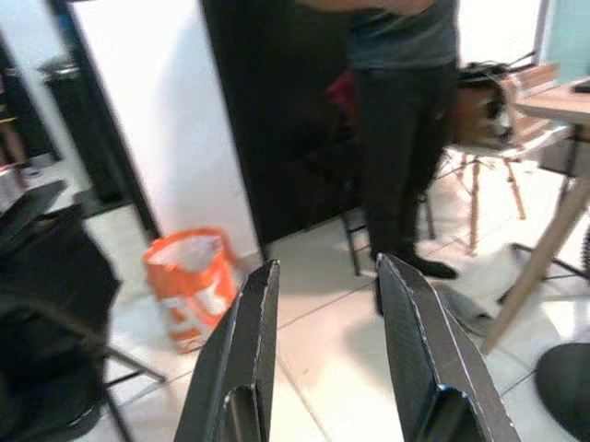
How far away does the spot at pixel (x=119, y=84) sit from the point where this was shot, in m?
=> 1.062 m
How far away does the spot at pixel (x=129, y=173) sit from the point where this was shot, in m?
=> 1.169 m
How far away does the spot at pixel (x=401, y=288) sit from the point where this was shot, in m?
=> 0.088 m
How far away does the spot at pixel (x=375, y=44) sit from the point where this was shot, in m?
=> 0.903 m
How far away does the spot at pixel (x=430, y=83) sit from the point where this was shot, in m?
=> 0.949 m
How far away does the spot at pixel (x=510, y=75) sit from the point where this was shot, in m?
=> 1.257 m
